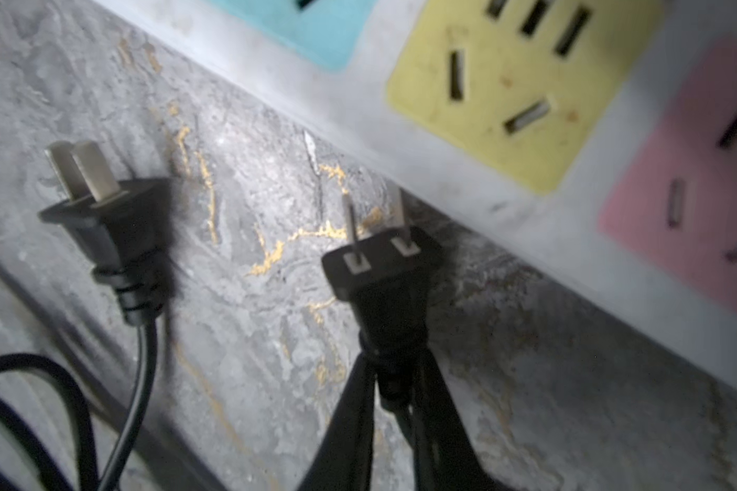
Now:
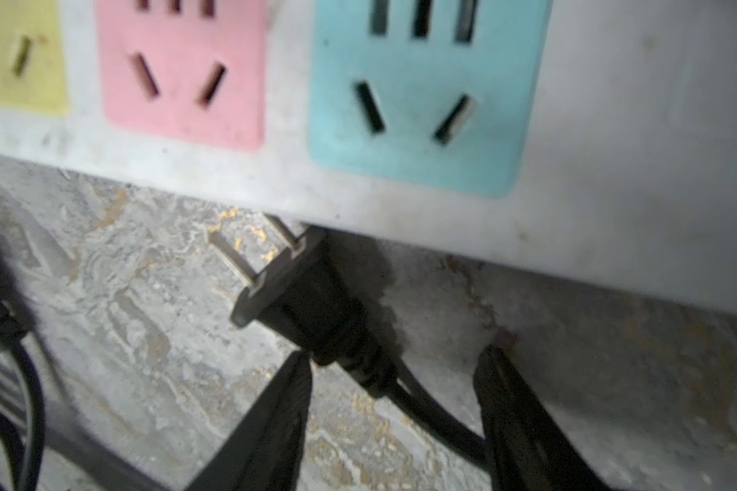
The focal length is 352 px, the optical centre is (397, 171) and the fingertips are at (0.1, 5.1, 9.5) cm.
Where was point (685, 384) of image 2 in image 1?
out of view
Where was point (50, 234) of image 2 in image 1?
[254, 217]
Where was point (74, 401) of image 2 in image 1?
[178, 391]
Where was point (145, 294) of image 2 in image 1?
[342, 319]
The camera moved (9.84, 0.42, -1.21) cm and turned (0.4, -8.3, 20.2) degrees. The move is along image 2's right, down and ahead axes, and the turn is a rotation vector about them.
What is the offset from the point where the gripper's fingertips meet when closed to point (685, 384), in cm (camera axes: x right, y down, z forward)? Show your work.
Match in image 1: out of view, so can't triangulate
Estimated depth ≈ 8.7 cm
Right of the camera ≈ 7.2 cm
Down from the camera ≈ 4.9 cm
Offset = (right, down, depth) - fingertips = (7.2, 4.9, 8.7) - (0.1, 5.1, 9.5) = (7.1, -0.2, -0.8) cm
Would closing now pinch that exact spot? no
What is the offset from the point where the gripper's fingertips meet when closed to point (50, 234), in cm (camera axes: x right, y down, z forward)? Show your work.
Match in image 1: (254, 217)
Lens distortion: small
Corrected for the turn = (254, 217) rotated by (-0.4, 8.3, -20.2) degrees = (333, 253)
Parallax in x = 333 - 50 = 283 px
Pixels from centre = 333 - 397 = -64 px
Depth = (focal length * move right - pixels from centre * move ahead) / parallax = (352 * 9.84 - (-64) * (-1.21)) / 283 = (3463.68 - 77.44) / 283 = 3386.24 / 283 = 12.0 cm
Right of the camera = (x - centre x) * depth / focal length = (50 - 397) * 12.0 / 352 = -11.8 cm
Down from the camera = (y - centre y) * depth / focal length = (234 - 171) * 12.0 / 352 = 2.1 cm
Offset = (right, down, depth) - fingertips = (-11.8, 2.1, 12.0) - (0.1, 5.1, 9.5) = (-11.9, -3.0, 2.5) cm
Would closing now pinch that exact spot? no
